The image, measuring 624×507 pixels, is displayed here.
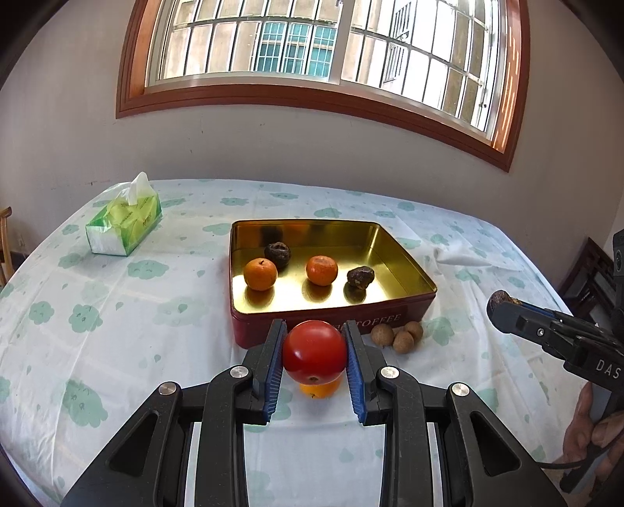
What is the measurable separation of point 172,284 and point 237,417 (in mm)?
264

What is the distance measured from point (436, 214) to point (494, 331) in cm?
46.5

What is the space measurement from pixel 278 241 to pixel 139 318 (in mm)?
212

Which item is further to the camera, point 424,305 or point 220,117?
point 220,117

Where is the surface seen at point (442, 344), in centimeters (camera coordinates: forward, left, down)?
(25.5, -16.0, 10.0)

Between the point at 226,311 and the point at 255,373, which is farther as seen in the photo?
the point at 226,311

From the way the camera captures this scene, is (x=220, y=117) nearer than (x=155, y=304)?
No

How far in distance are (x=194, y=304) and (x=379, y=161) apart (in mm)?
701

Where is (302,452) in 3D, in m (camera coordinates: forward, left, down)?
(0.147, 0.009, 0.150)

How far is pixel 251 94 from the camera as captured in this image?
56.4 centimetres

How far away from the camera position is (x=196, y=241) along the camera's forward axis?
0.36 metres

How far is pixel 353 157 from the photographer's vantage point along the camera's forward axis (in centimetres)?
70.8

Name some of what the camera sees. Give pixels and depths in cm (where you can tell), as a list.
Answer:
- red tomato (314, 350): 9.7 cm
- green tissue box (124, 226): 27.9 cm
- red tin (331, 317)
- orange (320, 390)

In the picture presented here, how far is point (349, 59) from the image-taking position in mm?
651

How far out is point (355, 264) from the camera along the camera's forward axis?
1.210 ft

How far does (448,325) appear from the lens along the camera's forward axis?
284mm

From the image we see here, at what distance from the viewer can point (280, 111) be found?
61.1 centimetres

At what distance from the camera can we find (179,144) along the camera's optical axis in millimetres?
628
